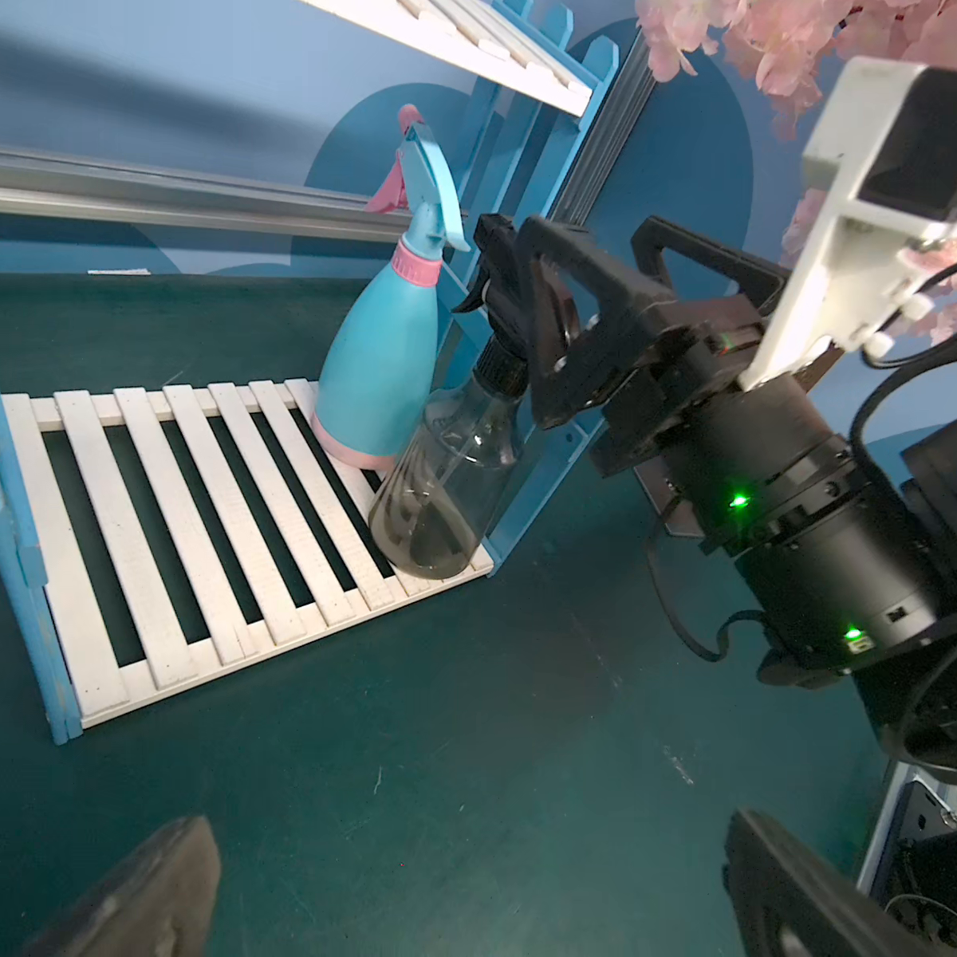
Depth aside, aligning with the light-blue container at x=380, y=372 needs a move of 61 millimetres to the left and 5 millimetres up.
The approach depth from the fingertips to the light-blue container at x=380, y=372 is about 300 millimetres.
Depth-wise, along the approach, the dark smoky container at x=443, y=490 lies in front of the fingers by 233 millimetres.
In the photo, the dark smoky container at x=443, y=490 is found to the left of the gripper.
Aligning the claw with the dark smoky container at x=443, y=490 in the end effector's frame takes 17 millimetres to the left and 47 millimetres down.
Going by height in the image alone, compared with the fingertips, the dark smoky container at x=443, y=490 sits higher.
